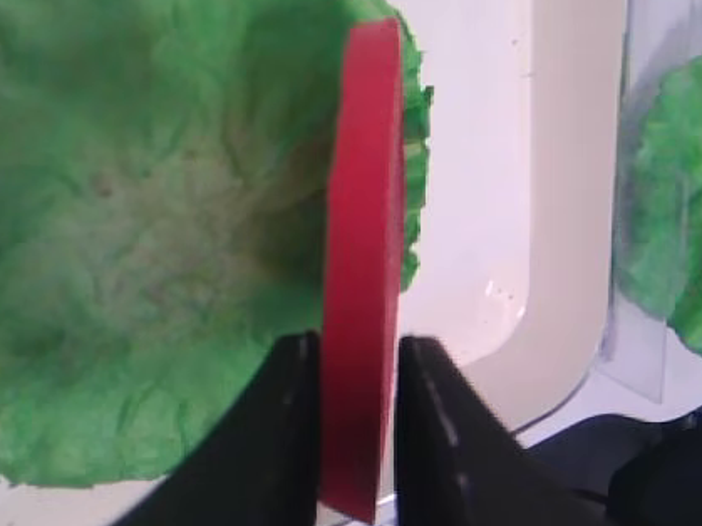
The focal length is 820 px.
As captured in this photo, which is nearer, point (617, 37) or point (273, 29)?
point (273, 29)

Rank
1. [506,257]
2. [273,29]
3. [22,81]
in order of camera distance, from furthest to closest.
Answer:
[506,257] > [273,29] > [22,81]

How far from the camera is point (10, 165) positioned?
142 millimetres

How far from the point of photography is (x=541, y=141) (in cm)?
24.9

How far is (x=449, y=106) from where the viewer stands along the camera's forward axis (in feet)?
0.71

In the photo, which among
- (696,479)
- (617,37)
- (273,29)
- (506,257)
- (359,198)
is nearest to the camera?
(359,198)

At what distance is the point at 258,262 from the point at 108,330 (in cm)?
3.4

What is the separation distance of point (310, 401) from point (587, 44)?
0.17 m

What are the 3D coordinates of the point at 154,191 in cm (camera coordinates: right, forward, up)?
(-3.8, 15.8, 1.4)

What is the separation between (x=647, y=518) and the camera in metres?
0.50

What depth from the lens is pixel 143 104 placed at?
0.494ft

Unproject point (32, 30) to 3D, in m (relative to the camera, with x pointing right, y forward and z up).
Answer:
(-0.053, 0.136, 0.039)

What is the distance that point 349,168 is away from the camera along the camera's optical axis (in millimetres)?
105

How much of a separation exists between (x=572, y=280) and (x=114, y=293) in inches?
6.18

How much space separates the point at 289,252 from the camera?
0.589 ft

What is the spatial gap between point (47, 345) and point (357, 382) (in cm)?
7.9

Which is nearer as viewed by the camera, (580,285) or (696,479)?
(580,285)

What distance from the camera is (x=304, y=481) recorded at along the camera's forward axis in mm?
100

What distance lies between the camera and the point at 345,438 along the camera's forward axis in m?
0.11

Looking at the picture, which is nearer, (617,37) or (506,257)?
(617,37)

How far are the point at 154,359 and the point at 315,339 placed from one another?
6.5 centimetres

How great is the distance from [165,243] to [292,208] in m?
0.03

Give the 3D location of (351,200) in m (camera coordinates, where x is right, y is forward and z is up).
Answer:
(0.000, 0.104, 0.008)
